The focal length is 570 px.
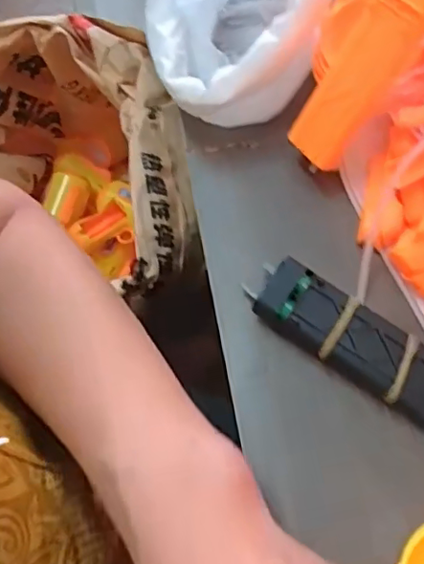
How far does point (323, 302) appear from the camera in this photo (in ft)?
0.934

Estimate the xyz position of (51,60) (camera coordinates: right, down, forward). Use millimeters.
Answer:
(-199, -273, 684)

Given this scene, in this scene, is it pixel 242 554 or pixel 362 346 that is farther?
pixel 362 346

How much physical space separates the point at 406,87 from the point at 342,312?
129 mm

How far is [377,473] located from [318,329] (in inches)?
2.73

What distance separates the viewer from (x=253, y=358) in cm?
30.3

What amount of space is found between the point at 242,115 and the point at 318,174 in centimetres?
5.8

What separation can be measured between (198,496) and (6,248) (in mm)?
147

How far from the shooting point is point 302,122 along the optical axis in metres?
0.305

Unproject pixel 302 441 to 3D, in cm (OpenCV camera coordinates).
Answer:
(4.4, 7.4, 28.9)

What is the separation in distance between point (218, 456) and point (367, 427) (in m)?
0.085

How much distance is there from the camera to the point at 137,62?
60.9 centimetres

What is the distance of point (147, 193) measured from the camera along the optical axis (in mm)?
519

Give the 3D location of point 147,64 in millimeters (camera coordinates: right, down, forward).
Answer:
(-72, -242, 612)

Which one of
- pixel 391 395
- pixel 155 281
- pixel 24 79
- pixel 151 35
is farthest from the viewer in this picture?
pixel 24 79

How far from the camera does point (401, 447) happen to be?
27.9 centimetres

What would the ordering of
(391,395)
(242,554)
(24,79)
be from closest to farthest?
1. (242,554)
2. (391,395)
3. (24,79)

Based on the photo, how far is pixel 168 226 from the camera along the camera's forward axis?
1.700 feet

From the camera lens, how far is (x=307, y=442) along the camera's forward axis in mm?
288

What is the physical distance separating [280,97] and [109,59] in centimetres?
33.0

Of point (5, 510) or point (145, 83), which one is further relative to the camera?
point (145, 83)

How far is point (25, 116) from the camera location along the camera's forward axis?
2.664 feet

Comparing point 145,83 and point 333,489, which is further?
point 145,83
